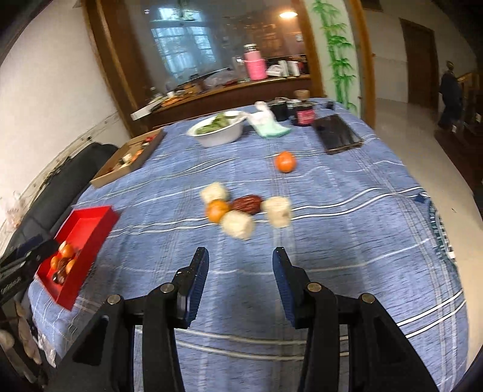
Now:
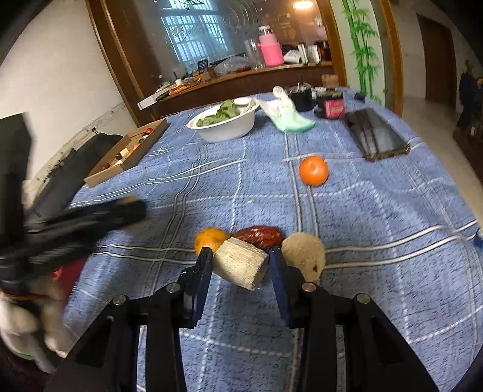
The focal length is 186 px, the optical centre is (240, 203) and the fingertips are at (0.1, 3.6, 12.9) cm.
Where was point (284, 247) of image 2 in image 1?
[264, 205]
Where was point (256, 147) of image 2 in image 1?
[244, 149]
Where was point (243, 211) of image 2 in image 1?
[236, 190]
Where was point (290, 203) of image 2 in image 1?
[269, 184]
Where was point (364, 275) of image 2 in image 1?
[321, 221]
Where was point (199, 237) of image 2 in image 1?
[209, 207]
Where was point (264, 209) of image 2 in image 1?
[251, 188]
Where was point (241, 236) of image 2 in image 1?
[236, 202]
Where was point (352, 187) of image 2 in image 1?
[313, 171]
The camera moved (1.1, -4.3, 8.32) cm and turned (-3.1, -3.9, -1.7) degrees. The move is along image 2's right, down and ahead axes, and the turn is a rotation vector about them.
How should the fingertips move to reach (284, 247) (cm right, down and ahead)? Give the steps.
In image 1: (264, 205)
Lens distortion: small
Without the rotation = (264, 205) rotated by (3.1, 3.9, 1.7) degrees = (277, 196)
Parallax in y = 196 - 247 = -51 px
Pixels from centre = 196 - 203 = -7 px
Depth = (focal length * move down - pixels from centre * move ahead) / parallax = (186 * (-4.3) - (-7) * 8.32) / (-51) = (-799.8 - (-58.24)) / (-51) = -741.56 / (-51) = 14.5 cm
Right of the camera: about 3.5 cm
Down from the camera: about 3.6 cm
Offset = (right, down, depth) - fingertips = (3.5, 3.6, 14.5) - (0.1, 3.6, 12.9) = (3.4, 0.0, 1.6) cm
Between the fingers? no
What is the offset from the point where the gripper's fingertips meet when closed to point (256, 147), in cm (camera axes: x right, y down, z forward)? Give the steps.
In image 1: (244, 149)
Lens distortion: small
Without the rotation = (244, 149) rotated by (3.1, 3.9, 1.7) degrees = (259, 138)
Parallax in y = 138 - 147 = -9 px, too small to triangulate
Depth: about 29.3 cm
Right of the camera: about 2.5 cm
Down from the camera: about -9.2 cm
Offset = (right, down, depth) - fingertips = (2.5, -9.2, 29.3) - (0.1, 3.6, 12.9) = (2.4, -12.8, 16.4) cm
Between the fingers? no
